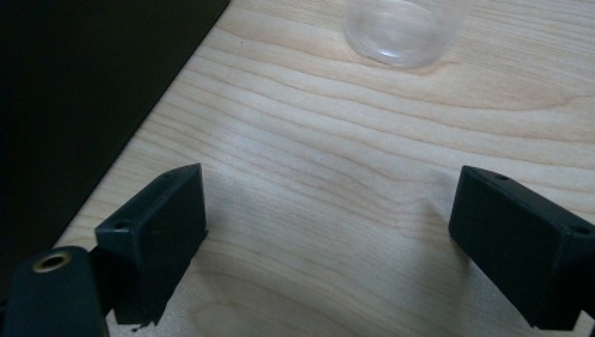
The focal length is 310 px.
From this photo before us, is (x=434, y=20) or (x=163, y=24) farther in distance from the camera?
(x=434, y=20)

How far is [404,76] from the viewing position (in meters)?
0.13

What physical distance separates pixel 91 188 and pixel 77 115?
27 millimetres

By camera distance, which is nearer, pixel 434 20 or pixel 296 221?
pixel 296 221

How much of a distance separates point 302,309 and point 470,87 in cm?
11.0

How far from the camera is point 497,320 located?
0.09m

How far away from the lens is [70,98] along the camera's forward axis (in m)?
0.09

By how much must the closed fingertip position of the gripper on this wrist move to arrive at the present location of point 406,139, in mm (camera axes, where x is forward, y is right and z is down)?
(3, 33, -17)

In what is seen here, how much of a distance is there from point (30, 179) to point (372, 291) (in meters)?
0.10

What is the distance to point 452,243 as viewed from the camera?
97 millimetres

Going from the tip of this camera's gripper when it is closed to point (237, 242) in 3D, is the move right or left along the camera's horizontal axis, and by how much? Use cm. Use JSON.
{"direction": "left", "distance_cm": 2.8}

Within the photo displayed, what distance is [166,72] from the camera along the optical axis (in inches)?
4.88

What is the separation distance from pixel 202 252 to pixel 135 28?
78 mm

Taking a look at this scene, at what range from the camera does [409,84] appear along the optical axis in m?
0.13

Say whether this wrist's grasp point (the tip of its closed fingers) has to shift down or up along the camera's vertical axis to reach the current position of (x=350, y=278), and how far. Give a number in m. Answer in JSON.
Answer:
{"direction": "down", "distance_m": 0.027}

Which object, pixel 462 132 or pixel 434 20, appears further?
pixel 434 20

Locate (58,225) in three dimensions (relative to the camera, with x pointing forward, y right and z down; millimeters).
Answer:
(96, -76, 18)

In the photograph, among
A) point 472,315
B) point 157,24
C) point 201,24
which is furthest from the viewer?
point 201,24

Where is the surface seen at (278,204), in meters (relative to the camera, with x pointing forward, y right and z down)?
(0.105, -0.006, 0.012)

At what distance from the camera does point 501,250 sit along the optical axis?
0.07 m

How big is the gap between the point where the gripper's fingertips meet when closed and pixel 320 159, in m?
0.01

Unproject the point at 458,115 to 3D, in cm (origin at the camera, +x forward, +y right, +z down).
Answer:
(12.1, 6.4, -2.1)

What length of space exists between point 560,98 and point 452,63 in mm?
44

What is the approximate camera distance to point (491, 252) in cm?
7.4

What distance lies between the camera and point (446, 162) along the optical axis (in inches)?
4.37

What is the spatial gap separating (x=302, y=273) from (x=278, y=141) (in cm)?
4.9

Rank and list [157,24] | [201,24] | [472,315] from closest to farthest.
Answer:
[472,315], [157,24], [201,24]
